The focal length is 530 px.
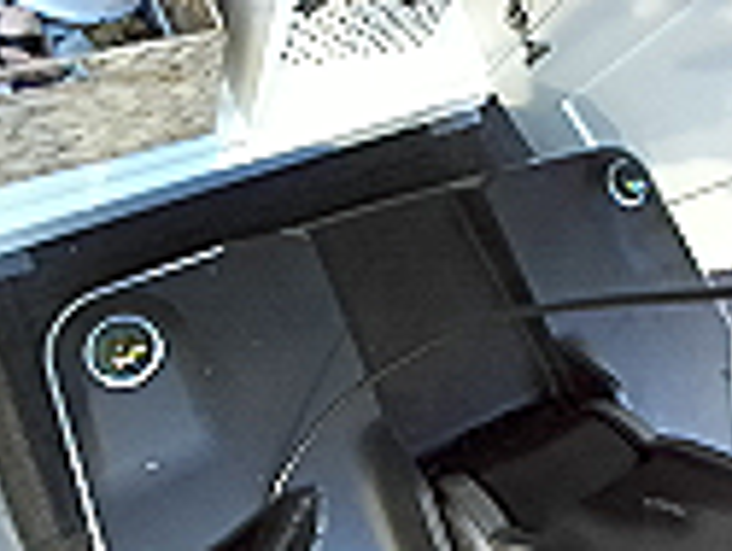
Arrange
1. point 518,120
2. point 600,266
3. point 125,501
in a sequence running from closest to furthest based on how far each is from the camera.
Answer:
point 125,501, point 600,266, point 518,120

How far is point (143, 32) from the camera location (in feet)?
1.946

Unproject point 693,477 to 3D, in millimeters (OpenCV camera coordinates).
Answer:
(216, 133, 333)

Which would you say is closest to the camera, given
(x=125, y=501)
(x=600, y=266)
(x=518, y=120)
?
(x=125, y=501)

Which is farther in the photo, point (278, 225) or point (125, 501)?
point (278, 225)

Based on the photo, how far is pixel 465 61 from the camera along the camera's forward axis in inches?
32.32

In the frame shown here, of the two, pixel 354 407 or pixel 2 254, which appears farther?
pixel 2 254

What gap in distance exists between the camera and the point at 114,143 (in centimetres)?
58.0

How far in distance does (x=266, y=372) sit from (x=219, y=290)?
8.0cm

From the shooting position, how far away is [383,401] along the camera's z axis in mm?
478

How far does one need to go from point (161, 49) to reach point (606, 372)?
19.27 inches

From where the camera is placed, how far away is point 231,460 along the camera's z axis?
40.8 centimetres

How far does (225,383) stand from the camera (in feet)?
1.396

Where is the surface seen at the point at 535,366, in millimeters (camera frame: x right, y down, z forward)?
(174, 93, 528)

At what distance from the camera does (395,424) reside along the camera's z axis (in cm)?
47.2

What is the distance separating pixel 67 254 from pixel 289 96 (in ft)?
1.147

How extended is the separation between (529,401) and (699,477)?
0.626 ft

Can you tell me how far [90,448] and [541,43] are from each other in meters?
0.719

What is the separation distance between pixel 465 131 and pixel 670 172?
33.2 cm

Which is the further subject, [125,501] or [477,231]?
[477,231]

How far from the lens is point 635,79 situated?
2.103ft

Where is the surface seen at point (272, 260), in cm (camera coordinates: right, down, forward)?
(-8.3, -1.3, 47.1)

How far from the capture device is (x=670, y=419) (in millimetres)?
523
